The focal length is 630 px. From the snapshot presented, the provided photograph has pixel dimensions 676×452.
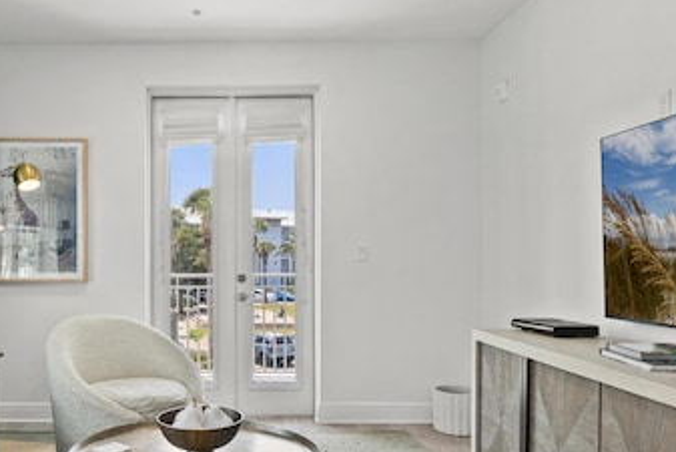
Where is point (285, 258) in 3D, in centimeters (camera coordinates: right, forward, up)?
(-39, 446, -23)

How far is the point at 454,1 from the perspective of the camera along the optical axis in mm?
3859

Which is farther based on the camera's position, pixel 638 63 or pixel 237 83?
pixel 237 83

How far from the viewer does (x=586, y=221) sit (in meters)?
3.23

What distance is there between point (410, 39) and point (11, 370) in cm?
351

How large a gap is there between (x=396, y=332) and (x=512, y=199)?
1.13m

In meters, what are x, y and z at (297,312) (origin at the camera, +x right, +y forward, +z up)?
(-0.30, 4.48, -0.62)

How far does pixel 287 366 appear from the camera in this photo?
4.46 m

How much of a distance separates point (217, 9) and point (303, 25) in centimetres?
59

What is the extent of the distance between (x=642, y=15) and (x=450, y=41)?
1742 millimetres

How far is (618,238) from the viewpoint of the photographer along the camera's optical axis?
2815mm

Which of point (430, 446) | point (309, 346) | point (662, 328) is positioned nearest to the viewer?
point (662, 328)

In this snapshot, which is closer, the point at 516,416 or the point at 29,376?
the point at 516,416

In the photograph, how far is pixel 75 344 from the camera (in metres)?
3.15

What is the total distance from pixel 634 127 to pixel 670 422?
1.29 meters

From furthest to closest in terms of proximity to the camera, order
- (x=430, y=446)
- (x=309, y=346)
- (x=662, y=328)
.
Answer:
(x=309, y=346) → (x=430, y=446) → (x=662, y=328)

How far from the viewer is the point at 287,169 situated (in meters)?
4.48

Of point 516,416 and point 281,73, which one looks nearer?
point 516,416

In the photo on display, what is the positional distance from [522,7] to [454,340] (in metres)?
2.10

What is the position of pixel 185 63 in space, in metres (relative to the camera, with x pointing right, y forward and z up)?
(-1.05, 4.22, 1.11)

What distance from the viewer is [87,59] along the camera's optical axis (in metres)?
4.09

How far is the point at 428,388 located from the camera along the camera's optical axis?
14.4 ft

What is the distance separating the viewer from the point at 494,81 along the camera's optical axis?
4299 mm
